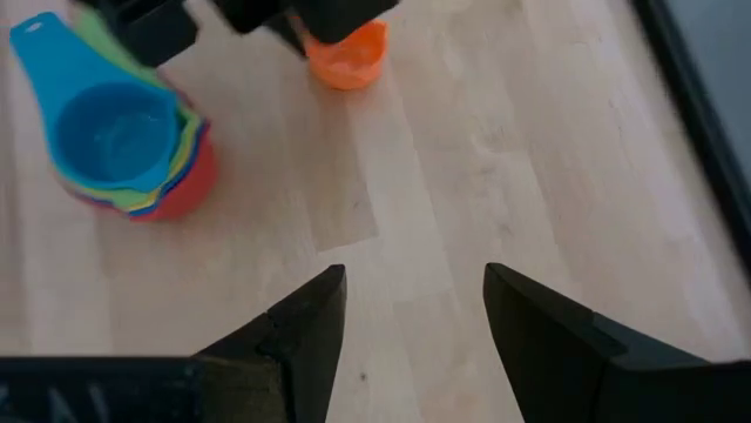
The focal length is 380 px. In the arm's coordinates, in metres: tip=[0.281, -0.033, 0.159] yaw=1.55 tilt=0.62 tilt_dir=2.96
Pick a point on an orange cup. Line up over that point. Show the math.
Orange cup: pixel (350, 75)
Going straight down, the gripper lands at: (364, 298)
Gap right in the image: about -0.015 m
Gap up in the image: about 0.156 m
Image right, in the arm's axes = (cos(yaw), sin(yaw)) = (cos(1.55), sin(1.55)) = (0.021, 1.000)
Image up, in the arm's axes = (-sin(yaw), cos(yaw)) = (-1.000, 0.021)
Move = gap right * image right + gap up * image up = -0.015 * (0.021, 1.000) + 0.156 * (-1.000, 0.021) = (-0.156, -0.012) m
Goal = tip + move = (0.281, -0.033) + (-0.156, -0.012) = (0.125, -0.045) m
Distance to move = sqrt((-0.156)^2 + (-0.012)^2) = 0.156 m
Lined up before moving (within 0.02 m)? 0.156 >= 0.02, so no
